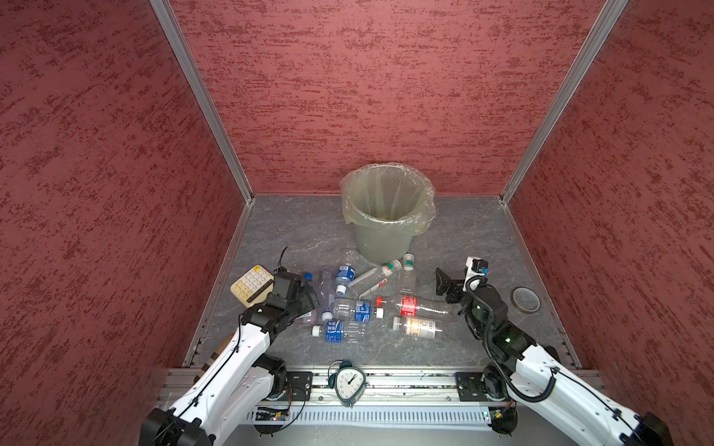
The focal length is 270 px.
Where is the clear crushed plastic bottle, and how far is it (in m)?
(326, 278), 0.945 m
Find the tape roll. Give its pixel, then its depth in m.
(524, 297), 0.936 m
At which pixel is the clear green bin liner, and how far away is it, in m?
(402, 195), 0.973 m
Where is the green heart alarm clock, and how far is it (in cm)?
(348, 381), 73.1 cm
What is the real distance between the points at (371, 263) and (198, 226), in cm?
61.3
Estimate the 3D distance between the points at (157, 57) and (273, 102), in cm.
31.8
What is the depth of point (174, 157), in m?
0.799
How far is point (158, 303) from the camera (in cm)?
73.7
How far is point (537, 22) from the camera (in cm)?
74.7
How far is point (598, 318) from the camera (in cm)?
78.0
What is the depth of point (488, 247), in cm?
106.8
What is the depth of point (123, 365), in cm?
63.6
